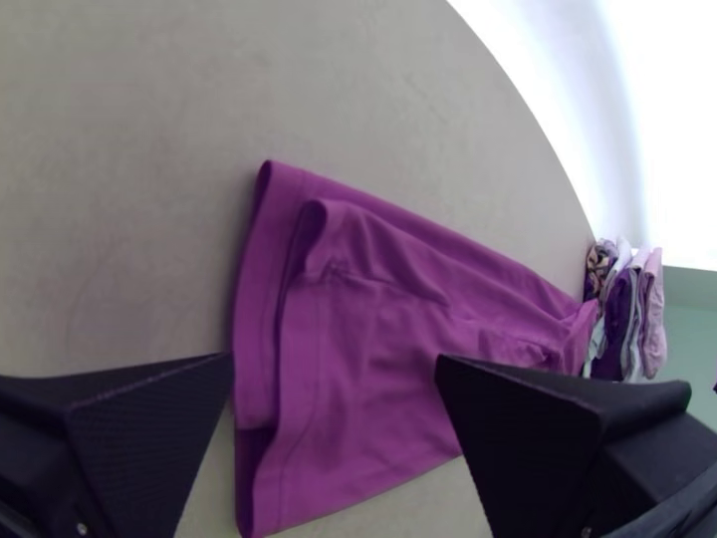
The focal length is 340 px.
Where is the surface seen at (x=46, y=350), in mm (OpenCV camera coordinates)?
(-120, 31, 89)

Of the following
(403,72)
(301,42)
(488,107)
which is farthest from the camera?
(488,107)

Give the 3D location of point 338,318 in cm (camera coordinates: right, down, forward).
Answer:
(-1.0, 2.5, 17.6)

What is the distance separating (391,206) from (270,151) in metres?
0.077

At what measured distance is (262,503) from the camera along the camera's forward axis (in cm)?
15.6

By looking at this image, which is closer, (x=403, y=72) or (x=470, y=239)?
(x=403, y=72)

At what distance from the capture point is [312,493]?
0.178 metres

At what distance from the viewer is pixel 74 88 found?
8.7 centimetres

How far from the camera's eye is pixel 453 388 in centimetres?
9.8

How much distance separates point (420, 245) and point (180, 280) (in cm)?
14.1

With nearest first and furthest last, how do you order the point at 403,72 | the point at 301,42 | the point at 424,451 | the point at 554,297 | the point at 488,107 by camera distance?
the point at 301,42 < the point at 403,72 < the point at 424,451 < the point at 488,107 < the point at 554,297

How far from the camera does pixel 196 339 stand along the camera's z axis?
0.438 feet

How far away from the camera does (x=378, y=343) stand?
0.643 feet

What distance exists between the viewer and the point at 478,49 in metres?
0.281

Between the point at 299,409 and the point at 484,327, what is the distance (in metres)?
0.184

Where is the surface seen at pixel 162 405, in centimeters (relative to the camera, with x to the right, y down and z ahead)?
(-4.2, 3.0, 6.2)

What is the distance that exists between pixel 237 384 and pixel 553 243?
17.84 inches

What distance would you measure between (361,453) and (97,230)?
7.77 inches

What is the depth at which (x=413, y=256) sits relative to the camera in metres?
0.203

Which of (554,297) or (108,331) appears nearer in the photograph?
(108,331)

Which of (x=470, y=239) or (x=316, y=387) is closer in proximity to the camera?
(x=316, y=387)

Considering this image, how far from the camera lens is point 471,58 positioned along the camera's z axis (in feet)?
0.887

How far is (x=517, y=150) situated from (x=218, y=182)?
0.323 meters
